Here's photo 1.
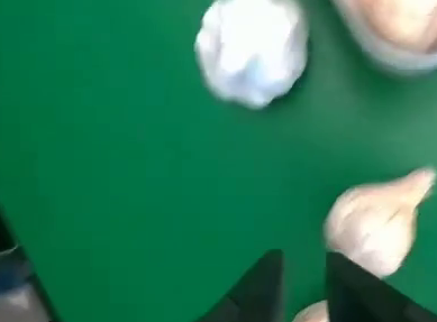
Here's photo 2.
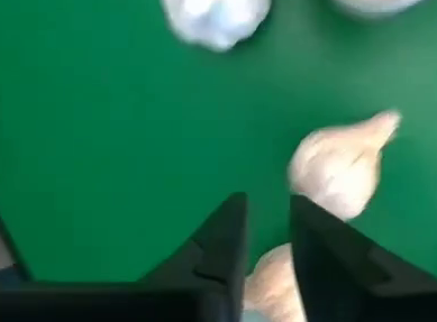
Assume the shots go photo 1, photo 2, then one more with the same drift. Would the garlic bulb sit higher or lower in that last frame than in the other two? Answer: higher
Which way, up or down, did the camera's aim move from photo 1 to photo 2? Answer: down
